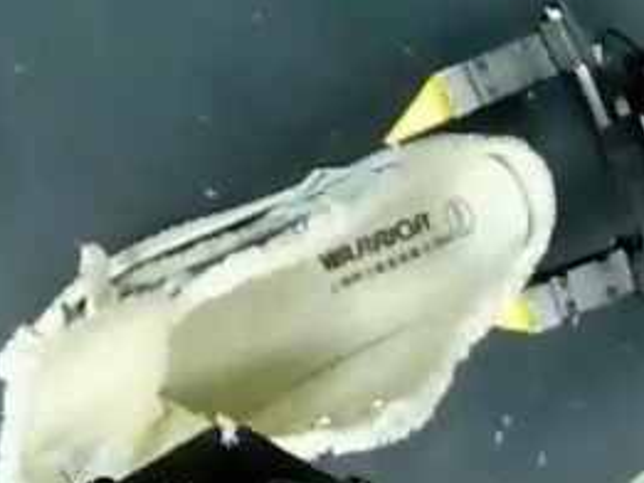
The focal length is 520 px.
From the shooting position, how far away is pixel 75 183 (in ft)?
0.751

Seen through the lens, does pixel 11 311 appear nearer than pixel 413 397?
No

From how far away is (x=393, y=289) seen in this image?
0.228 m

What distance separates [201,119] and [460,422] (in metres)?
0.203

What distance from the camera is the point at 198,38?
23.6 cm

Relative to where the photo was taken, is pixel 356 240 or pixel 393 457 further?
pixel 393 457

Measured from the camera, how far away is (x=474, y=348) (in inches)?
10.23

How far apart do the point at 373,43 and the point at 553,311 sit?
0.504ft

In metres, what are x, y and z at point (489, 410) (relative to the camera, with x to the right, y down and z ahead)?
(0.093, 0.089, 0.263)

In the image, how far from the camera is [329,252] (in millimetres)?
226

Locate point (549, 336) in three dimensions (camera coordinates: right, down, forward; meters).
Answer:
(0.127, 0.051, 0.267)

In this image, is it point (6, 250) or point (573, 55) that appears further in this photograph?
point (6, 250)

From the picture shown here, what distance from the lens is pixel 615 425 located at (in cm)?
27.9

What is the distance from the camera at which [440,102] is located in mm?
217

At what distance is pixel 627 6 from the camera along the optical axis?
27.4 centimetres

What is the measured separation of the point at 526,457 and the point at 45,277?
0.916 ft

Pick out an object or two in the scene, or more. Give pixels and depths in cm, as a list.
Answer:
- shoe [346, 296]: 22.7 cm

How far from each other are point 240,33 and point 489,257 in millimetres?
157
